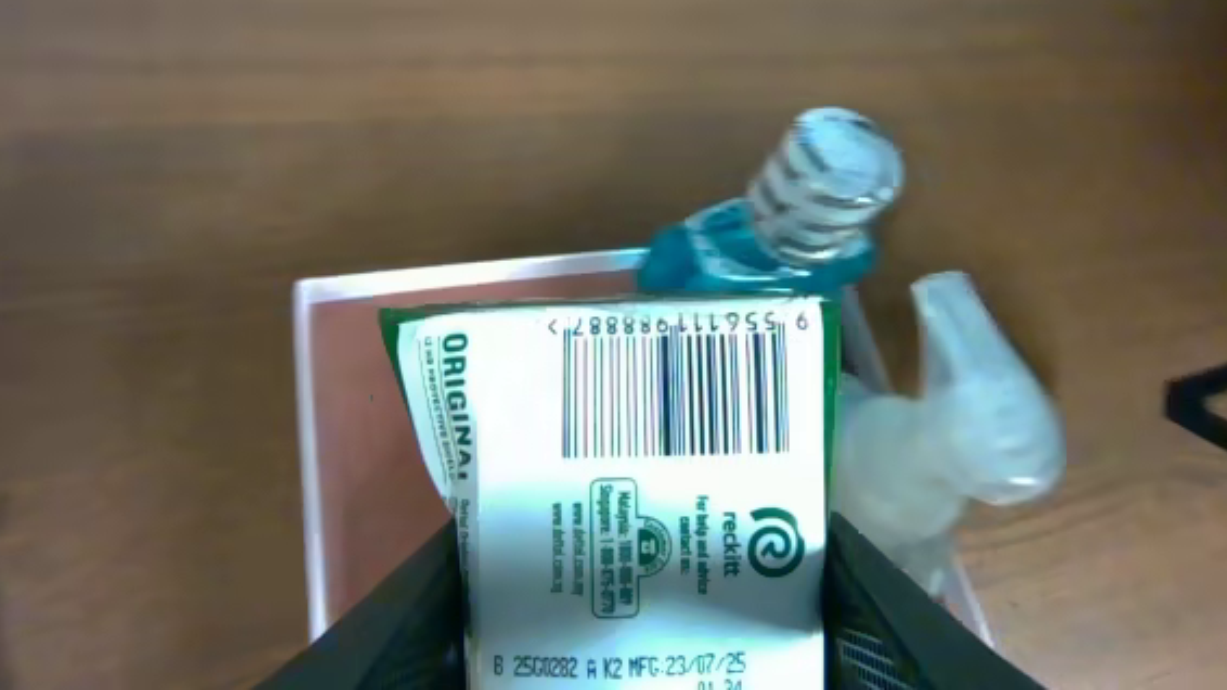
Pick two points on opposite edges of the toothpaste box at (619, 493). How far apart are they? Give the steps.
Actual size ~ 4.4 cm
Opposite edges: (441, 493), (824, 493)
Size in the image = 824 - 441 = 383 px
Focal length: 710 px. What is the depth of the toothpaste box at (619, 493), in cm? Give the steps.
Depth = focal length * actual size / size in the image = 710 * 4.4 / 383 = 8.2 cm
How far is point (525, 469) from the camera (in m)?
0.080
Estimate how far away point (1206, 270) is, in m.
0.479
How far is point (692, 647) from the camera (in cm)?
7.9
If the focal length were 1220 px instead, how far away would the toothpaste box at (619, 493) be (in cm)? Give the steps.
Depth = focal length * actual size / size in the image = 1220 * 4.4 / 383 = 14.0 cm
